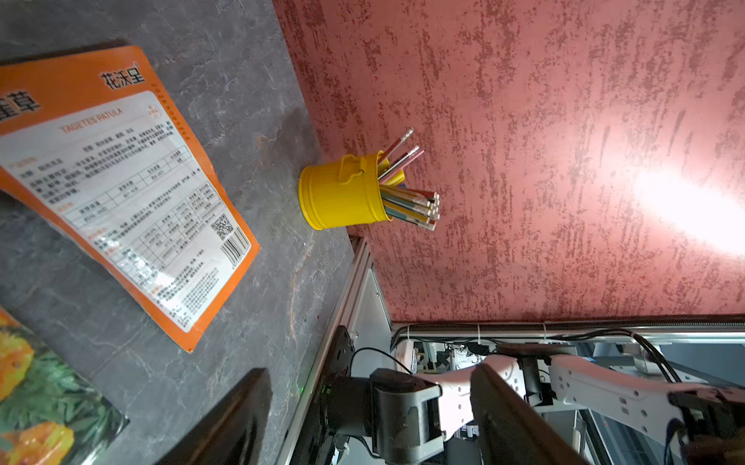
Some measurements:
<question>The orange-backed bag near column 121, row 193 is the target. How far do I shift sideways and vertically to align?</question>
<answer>It needs 15.5 cm left and 3.4 cm up.</answer>
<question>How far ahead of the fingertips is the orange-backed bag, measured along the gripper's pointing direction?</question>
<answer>9.3 cm or so.</answer>
